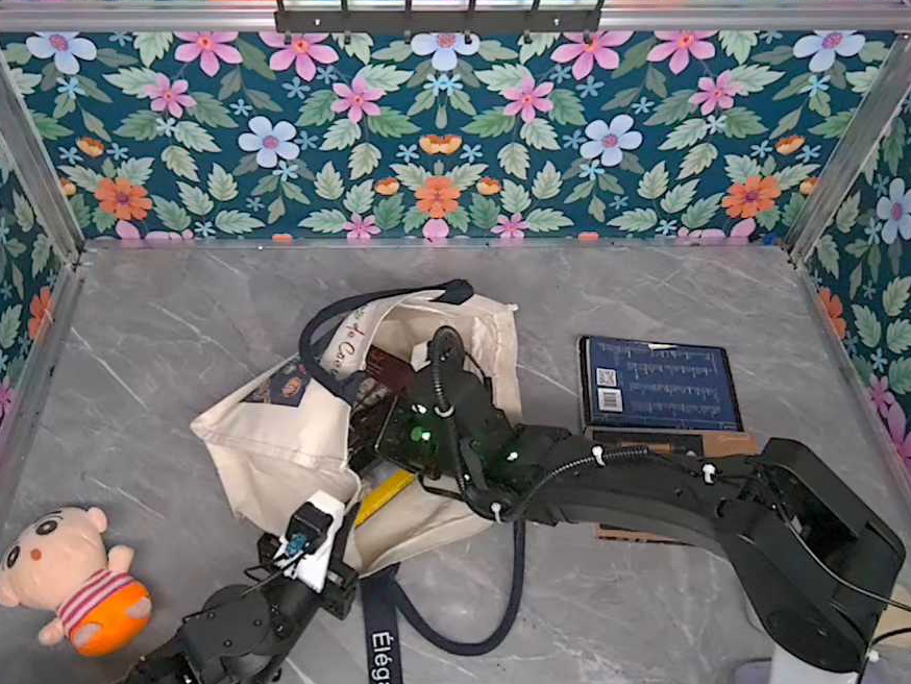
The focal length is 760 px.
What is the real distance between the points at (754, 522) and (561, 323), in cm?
64.8
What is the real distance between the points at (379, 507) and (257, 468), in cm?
15.2
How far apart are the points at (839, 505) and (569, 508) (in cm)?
19.2
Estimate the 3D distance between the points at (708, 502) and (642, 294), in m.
0.683
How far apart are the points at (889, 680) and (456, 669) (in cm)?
46.7
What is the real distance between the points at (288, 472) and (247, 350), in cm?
30.9
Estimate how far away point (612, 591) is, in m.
0.881
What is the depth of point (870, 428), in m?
1.076
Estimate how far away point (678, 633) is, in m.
0.852
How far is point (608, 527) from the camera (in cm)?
60.6
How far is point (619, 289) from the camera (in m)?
1.171
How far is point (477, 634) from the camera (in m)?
0.855
